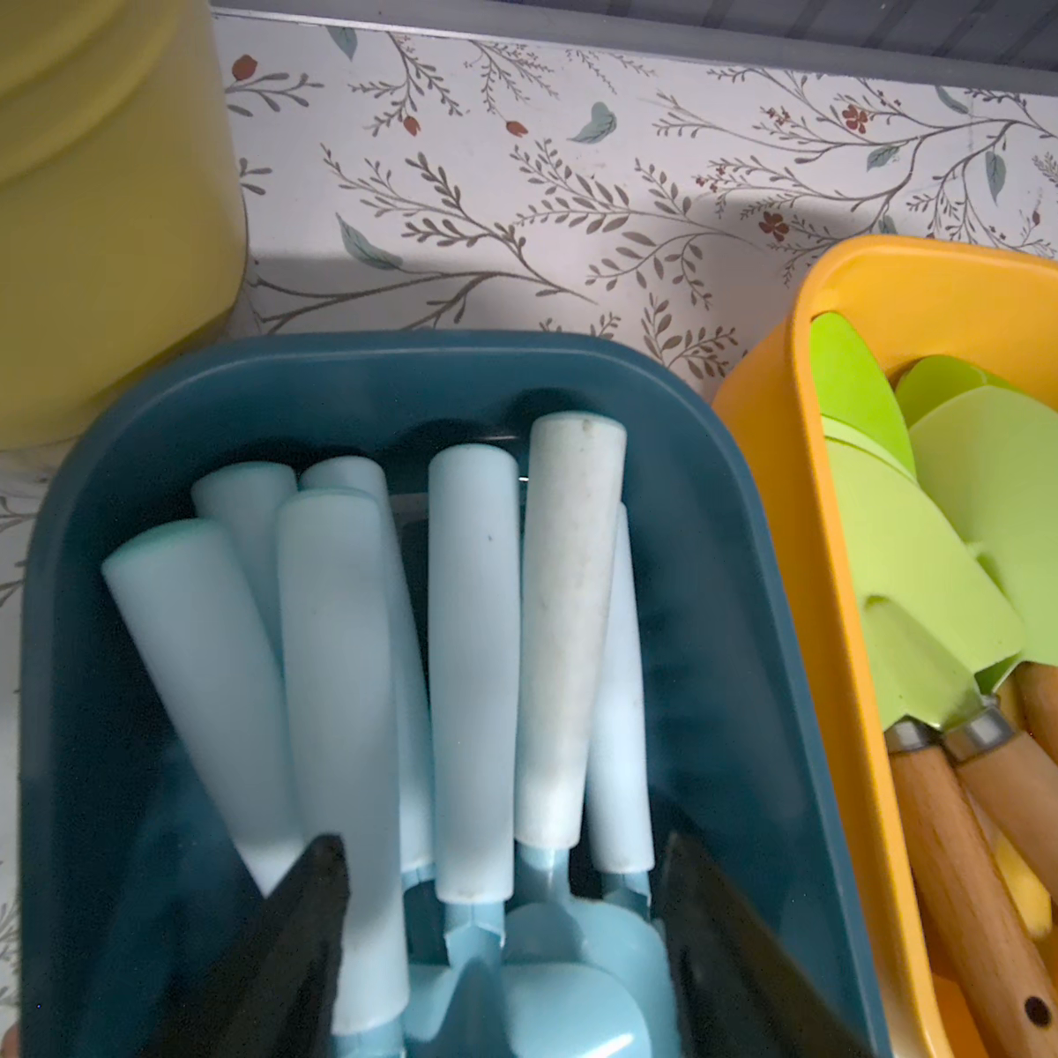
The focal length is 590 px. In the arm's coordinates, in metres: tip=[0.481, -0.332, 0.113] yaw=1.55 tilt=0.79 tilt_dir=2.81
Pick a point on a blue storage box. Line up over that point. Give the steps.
Blue storage box: pixel (139, 890)
Where the gripper would land: (448, 822)
Error right in the image ≈ -0.063 m
Error up in the image ≈ -0.011 m
Image right, in the arm's axes = (cos(yaw), sin(yaw)) = (cos(1.55), sin(1.55)) = (0.021, 1.000)
Image up, in the arm's axes = (-sin(yaw), cos(yaw)) = (-1.000, 0.021)
Move = error right × image right + error up × image up = -0.063 × (0.021, 1.000) + (-0.011) × (-1.000, 0.021) = (0.010, -0.063) m
Target = tip + move = (0.481, -0.332) + (0.010, -0.063) = (0.491, -0.395) m
Distance to move = √(0.010² + (-0.063)²) = 0.064 m
Lined up to begin with (within 0.02 m)? 0.064 ≥ 0.02, so no
